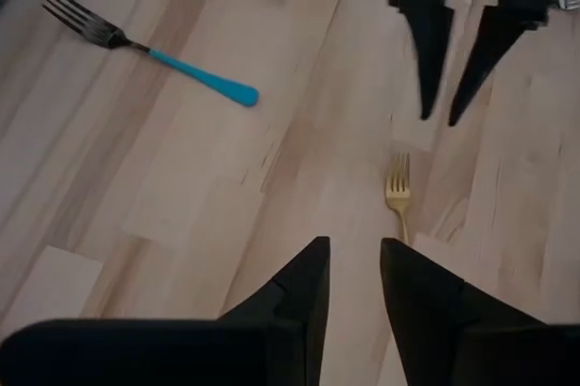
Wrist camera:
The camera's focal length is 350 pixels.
Operator: Determine how far the end effector tips are from the gold fork near (397,195).
Robot: roughly 216 millimeters
